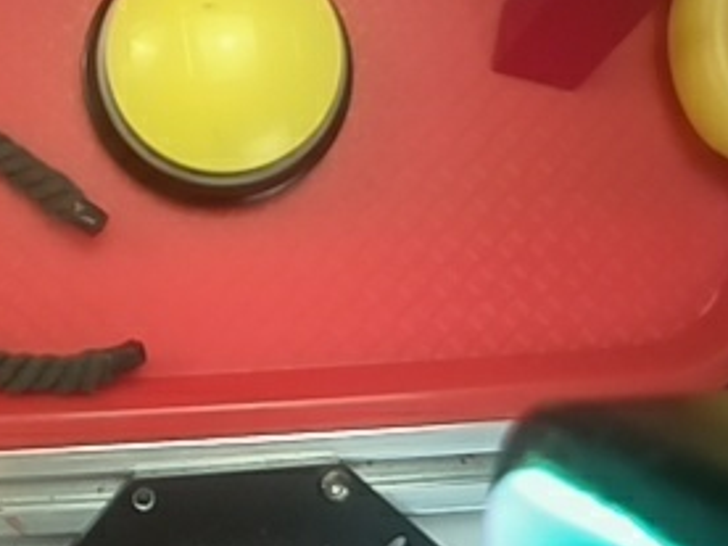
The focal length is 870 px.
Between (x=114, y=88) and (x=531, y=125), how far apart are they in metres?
0.145

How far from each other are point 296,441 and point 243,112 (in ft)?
0.353

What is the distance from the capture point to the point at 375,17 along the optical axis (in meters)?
0.303

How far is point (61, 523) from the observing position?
0.274 meters

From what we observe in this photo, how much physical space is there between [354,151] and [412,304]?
0.055 meters

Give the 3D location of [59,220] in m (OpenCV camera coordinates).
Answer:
(-0.099, -0.017, 0.278)

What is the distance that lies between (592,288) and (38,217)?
19.0 centimetres

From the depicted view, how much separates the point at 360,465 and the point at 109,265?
10.5 centimetres

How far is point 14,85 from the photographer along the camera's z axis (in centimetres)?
27.4

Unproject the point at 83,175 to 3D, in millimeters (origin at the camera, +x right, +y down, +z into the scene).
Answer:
(-92, -32, 280)

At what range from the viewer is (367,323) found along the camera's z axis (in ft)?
0.986

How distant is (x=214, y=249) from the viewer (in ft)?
0.949

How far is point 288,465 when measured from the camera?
0.906 feet

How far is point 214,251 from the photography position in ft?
0.949

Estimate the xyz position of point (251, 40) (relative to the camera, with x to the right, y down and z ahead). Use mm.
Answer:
(-31, -69, 255)

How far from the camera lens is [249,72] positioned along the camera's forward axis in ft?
0.837

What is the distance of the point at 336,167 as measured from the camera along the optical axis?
0.980 feet

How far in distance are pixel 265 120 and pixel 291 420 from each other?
97 mm
